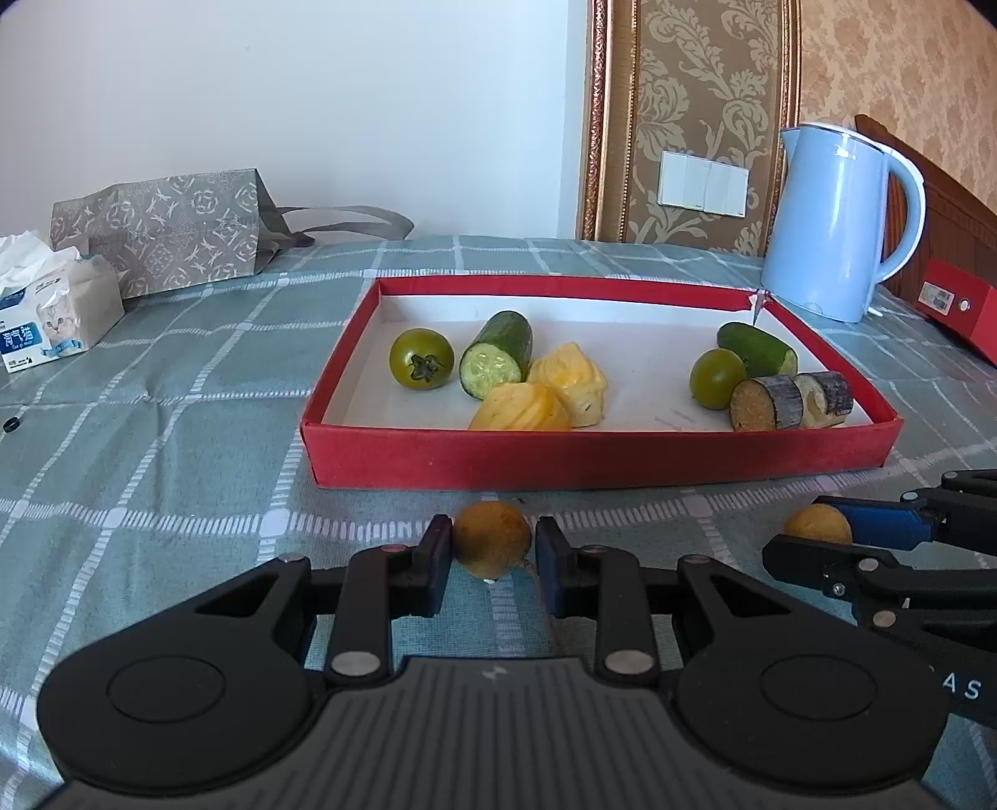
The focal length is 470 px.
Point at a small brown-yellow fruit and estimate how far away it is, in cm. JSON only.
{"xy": [491, 548], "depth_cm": 13.9}
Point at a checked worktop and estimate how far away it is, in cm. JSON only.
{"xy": [188, 437], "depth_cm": 21.3}
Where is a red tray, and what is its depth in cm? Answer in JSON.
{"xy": [597, 451], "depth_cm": 17.7}
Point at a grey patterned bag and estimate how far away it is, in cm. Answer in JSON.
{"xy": [169, 226], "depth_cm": 37.7}
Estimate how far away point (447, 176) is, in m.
0.676
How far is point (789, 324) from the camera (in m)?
0.305
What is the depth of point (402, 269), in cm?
42.9
